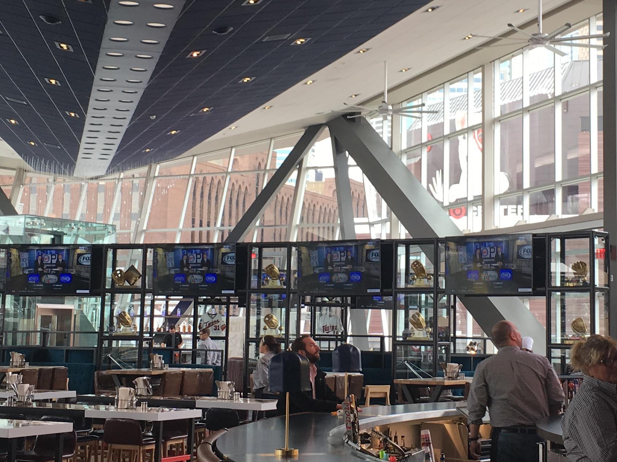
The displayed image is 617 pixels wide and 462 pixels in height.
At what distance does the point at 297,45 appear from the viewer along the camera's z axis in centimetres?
1388

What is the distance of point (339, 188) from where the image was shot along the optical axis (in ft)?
86.9

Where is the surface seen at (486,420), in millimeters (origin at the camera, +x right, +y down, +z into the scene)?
(1015, 1069, 6118)

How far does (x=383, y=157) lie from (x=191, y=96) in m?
8.19

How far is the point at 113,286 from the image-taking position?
1695 cm

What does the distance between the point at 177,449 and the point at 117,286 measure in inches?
206

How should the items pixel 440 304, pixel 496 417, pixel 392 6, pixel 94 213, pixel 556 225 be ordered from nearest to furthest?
pixel 496 417 → pixel 392 6 → pixel 440 304 → pixel 556 225 → pixel 94 213

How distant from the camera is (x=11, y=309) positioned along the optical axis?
1832cm

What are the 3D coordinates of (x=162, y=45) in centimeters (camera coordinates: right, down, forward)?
(-161, -207, 1197)

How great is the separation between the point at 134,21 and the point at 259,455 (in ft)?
23.8

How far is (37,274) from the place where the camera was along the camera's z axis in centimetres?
1715

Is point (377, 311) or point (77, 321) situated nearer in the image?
point (77, 321)

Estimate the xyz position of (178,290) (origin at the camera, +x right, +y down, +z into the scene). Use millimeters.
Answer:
(-1951, 891, 16640)

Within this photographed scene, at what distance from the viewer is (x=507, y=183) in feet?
68.1

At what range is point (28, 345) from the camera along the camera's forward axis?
17.6 m

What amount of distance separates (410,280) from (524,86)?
19.5 ft

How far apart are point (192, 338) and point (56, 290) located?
221 centimetres

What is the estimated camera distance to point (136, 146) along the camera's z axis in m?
21.5

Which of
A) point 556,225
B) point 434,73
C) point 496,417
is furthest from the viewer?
point 434,73

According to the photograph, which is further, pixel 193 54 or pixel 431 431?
pixel 193 54

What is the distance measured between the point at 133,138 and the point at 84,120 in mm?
2872

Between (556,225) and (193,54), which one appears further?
(556,225)

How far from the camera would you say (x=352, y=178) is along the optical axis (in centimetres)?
2715
